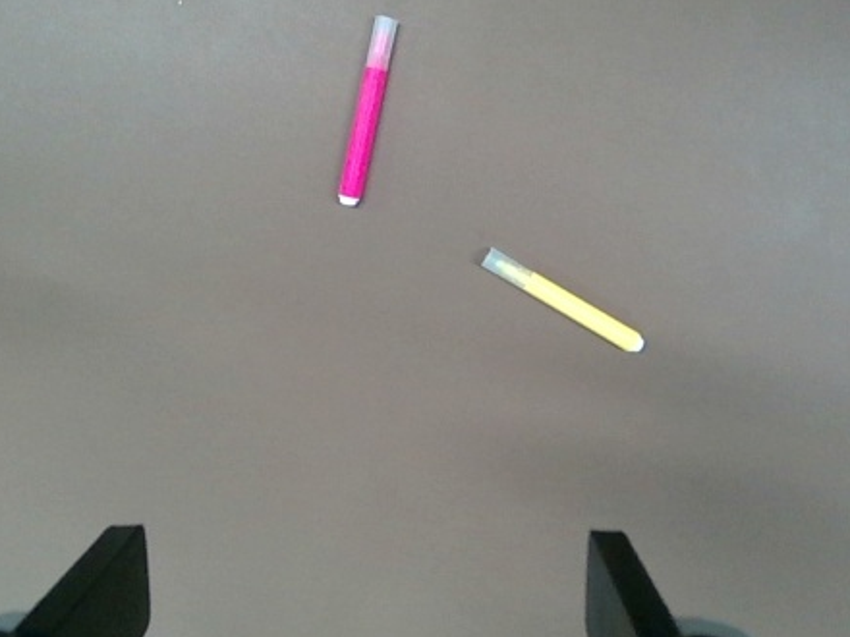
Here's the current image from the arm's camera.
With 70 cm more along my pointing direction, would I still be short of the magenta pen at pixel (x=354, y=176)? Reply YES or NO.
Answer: NO
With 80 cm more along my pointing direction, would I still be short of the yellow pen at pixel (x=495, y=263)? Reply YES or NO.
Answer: NO
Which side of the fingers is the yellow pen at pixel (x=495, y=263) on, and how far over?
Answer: right 65 mm
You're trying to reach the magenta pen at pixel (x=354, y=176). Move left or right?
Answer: left
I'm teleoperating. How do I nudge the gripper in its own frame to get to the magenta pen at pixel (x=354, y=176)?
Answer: left 36 mm, up 88 mm, forward 383 mm
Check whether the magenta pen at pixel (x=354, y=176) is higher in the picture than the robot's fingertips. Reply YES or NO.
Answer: YES
